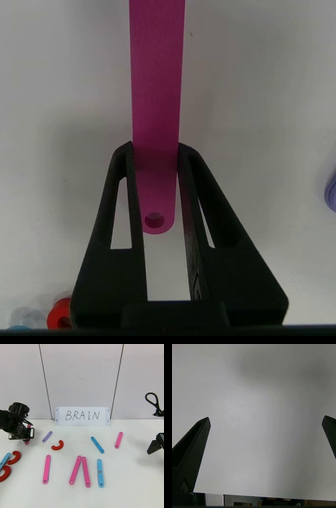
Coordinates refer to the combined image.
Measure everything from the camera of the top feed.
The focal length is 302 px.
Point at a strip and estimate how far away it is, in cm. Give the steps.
Pixel: (156, 70)
Edges: (132, 117), (179, 117)
Size in pixels = 179 − 132 = 47 px
True size ≈ 1.7 cm
Distance from the camera = focal length × true size / size in pixels = 302 × 1.7 / 47 = 10.9 cm
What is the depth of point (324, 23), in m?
0.133
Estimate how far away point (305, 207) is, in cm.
14.3
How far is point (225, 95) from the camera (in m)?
0.139
